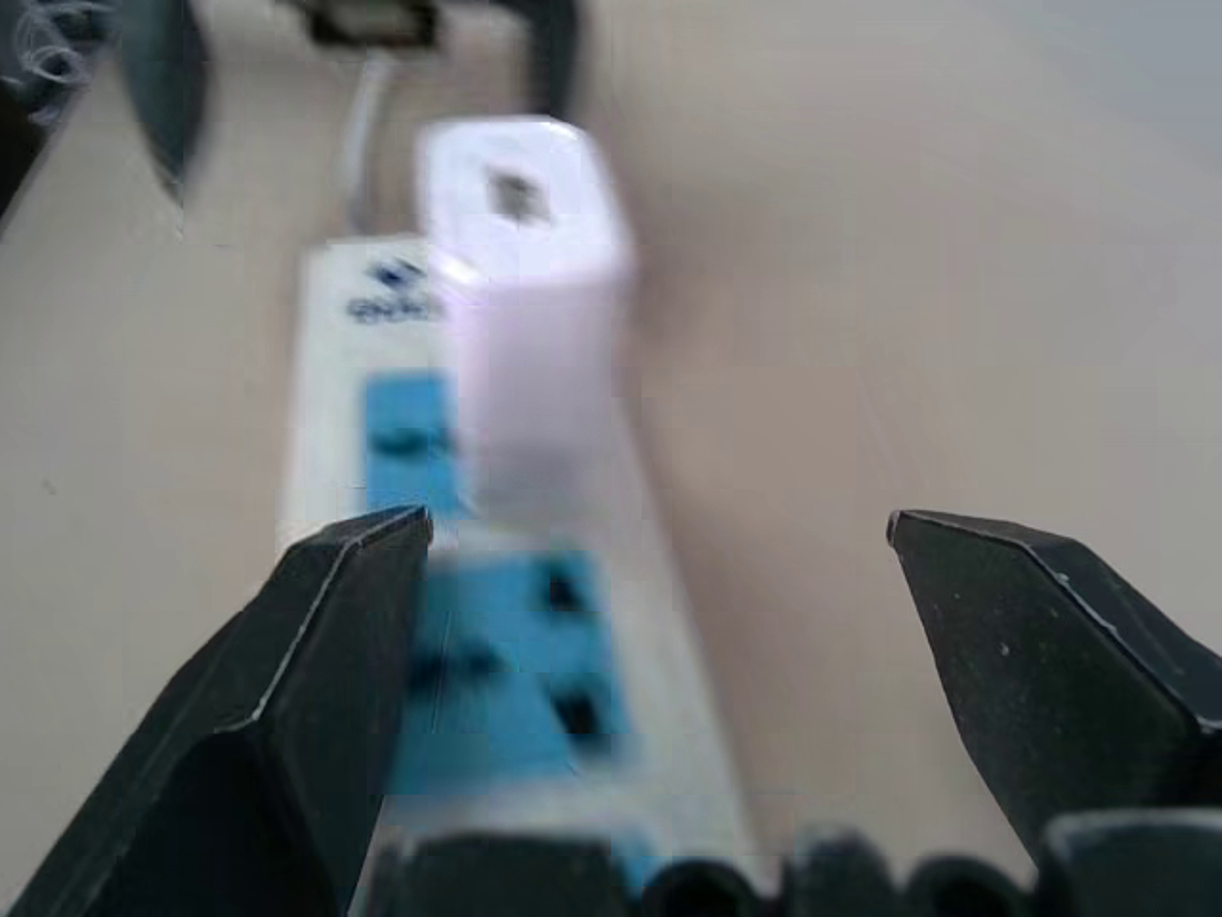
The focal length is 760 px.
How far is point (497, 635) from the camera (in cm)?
11.6
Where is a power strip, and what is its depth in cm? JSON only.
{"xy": [583, 682], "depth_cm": 11.3}
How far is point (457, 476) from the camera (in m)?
0.132
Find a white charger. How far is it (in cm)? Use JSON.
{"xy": [531, 258], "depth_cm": 10.5}
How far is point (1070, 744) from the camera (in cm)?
6.8
